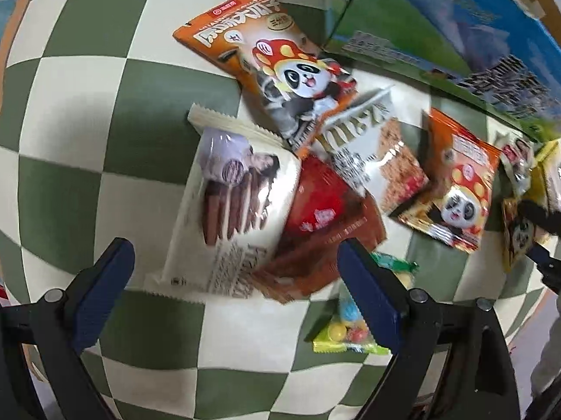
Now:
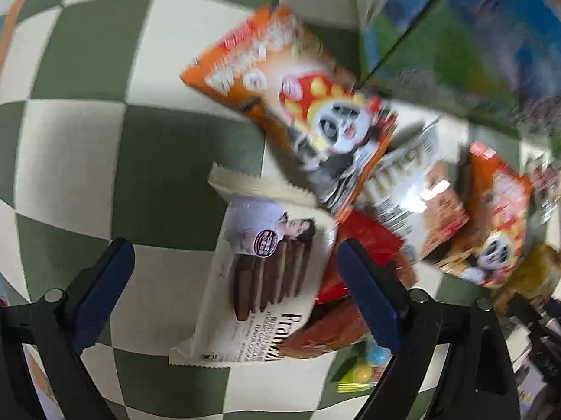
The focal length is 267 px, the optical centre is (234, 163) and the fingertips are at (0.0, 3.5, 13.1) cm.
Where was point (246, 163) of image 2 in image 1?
[223, 109]
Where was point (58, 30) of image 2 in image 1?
[71, 3]
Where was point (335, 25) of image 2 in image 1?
[306, 5]
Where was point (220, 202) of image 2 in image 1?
[195, 136]
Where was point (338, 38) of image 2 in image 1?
[307, 17]
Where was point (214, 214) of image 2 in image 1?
[192, 150]
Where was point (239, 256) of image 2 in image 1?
[209, 181]
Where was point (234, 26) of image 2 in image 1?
[222, 1]
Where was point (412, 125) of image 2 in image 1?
[372, 90]
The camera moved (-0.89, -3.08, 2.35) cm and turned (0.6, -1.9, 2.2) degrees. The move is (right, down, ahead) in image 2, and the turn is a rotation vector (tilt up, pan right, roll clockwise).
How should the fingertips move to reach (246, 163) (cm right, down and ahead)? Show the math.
In image 1: (223, 109)
Lens distortion: small
With the camera's turn undone = (223, 109) rotated by (-0.6, 1.9, -2.2) degrees = (230, 112)
Parallax in y = 112 − 163 = -51 px
Pixels from centre = 112 − 163 = -51 px
Depth = (focal length × move down − pixels from centre × move ahead) ÷ parallax = (267 × (-3.08) − (-51) × 2.35) ÷ (-51) = (-822.36 − (-119.85)) ÷ (-51) = -702.51 ÷ (-51) = 13.8 cm
Right of the camera = (x − centre x) × depth ÷ focal length = (246 − 234) × 13.8 ÷ 267 = 0.6 cm
Down from the camera = (y − centre y) × depth ÷ focal length = (163 − 163) × 13.8 ÷ 267 = 0.0 cm
Offset = (right, down, depth) − fingertips = (0.6, 0.0, 13.8) − (0.0, 3.5, 13.1) = (0.6, -3.5, 0.7) cm
Would closing now pinch that exact spot? no
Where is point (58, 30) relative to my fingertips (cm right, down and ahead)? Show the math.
In image 1: (71, 3)
Lens distortion: too large to triangulate
Depth by eye ≈ 13.6 cm
Right of the camera ≈ -12.0 cm
Down from the camera ≈ -9.1 cm
Offset = (right, down, depth) − fingertips = (-12.0, -9.1, 13.6) − (0.0, 3.5, 13.1) = (-12.0, -12.6, 0.5) cm
Would closing now pinch that exact spot? no
